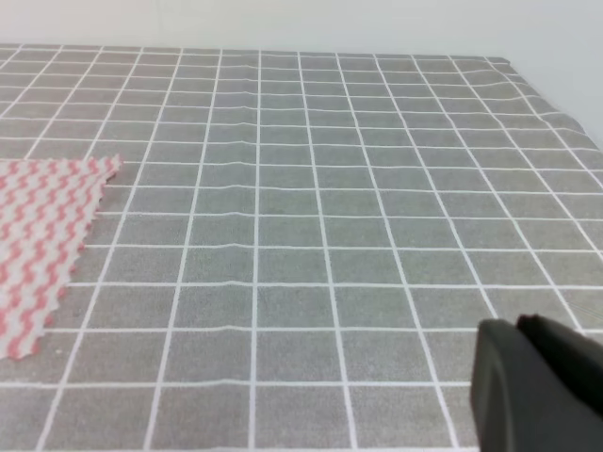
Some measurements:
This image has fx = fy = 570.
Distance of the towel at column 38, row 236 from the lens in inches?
14.4
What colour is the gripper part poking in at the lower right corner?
Black or very dark grey
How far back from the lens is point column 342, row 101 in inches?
22.5
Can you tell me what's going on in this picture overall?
The view looks across a mostly empty surface of grey tiles with pale lines between them. A pink and white patterned cloth lies at the left edge, and a dark gripper part shows in the lower right corner.
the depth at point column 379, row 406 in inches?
10.9
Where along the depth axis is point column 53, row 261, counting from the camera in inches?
13.7
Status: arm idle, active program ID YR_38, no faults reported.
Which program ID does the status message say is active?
The active program ID is YR_38.
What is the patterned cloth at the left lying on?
A tiled surface
